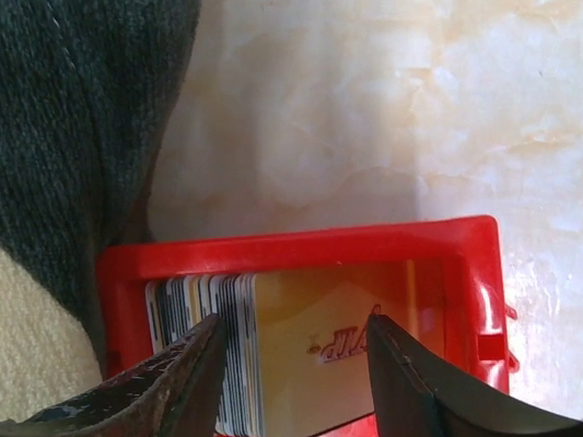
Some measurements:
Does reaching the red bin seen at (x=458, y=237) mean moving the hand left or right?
right
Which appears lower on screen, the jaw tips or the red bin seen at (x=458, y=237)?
the jaw tips
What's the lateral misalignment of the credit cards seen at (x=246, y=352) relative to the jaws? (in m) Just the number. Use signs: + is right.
-0.016
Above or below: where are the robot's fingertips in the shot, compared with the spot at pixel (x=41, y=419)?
above
